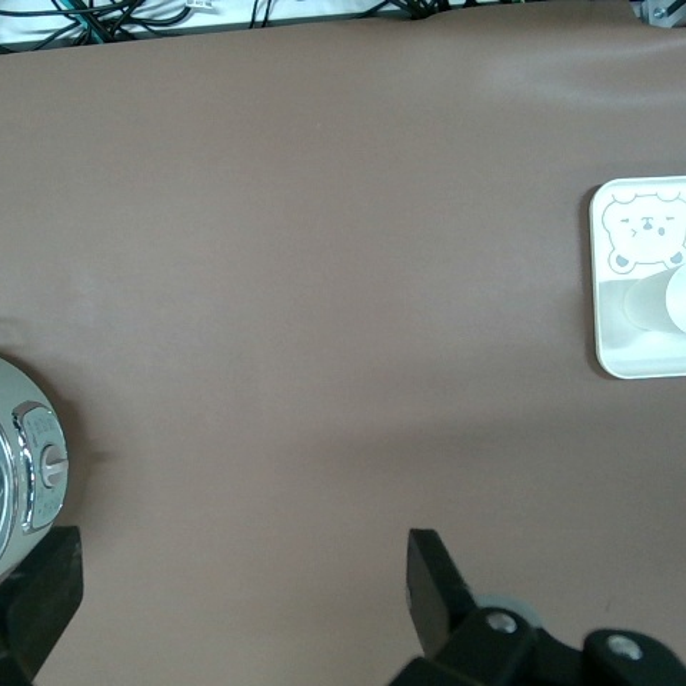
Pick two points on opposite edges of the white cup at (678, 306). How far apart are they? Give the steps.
Real span: about 6.2 cm
Edge pixels: (678, 267), (678, 330)
Apparent span = 330 - 267 = 63 px
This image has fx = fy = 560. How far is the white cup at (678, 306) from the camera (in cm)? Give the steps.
Depth = focal length * real span / apparent span = 560 * 6.2 / 63 = 55.1 cm
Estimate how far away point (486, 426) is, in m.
0.617
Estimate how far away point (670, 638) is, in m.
0.622
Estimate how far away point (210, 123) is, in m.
0.610
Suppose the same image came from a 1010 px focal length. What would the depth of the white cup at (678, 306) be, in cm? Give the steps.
Depth = focal length * real span / apparent span = 1010 * 6.2 / 63 = 99.4 cm
